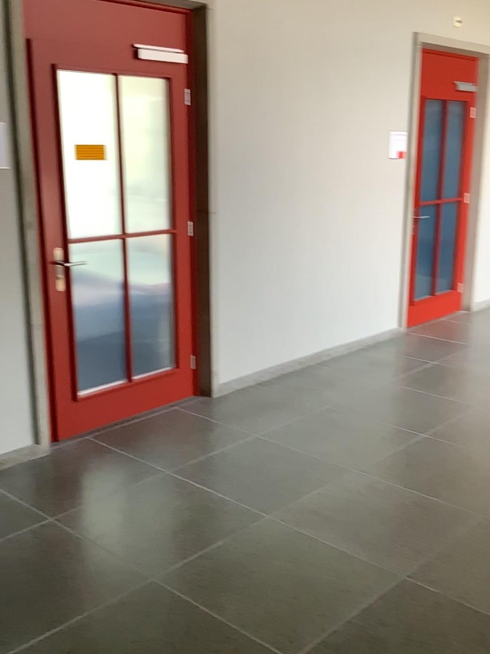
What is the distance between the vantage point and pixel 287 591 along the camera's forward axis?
2849mm

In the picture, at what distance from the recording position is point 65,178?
4037mm

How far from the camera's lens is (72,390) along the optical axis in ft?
14.1

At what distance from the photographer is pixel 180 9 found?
14.3 feet

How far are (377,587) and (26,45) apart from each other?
2927 mm

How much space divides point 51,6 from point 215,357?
229 cm

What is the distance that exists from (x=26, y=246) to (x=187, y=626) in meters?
2.08

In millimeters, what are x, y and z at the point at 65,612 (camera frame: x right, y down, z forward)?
(-633, 1007, 2704)

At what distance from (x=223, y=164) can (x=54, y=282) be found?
142cm

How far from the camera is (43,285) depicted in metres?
3.94

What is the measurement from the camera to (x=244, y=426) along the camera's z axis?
177 inches

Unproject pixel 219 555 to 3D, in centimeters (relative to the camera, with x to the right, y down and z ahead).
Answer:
(-10, 92, 310)

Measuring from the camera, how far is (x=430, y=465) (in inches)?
156

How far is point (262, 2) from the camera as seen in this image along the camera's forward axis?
188 inches

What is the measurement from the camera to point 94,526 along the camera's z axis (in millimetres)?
3316

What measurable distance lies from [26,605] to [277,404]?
2397 millimetres

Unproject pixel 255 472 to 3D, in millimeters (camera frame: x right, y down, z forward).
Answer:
(53, 737, 3875)

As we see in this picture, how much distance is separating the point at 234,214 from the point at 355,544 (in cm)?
244
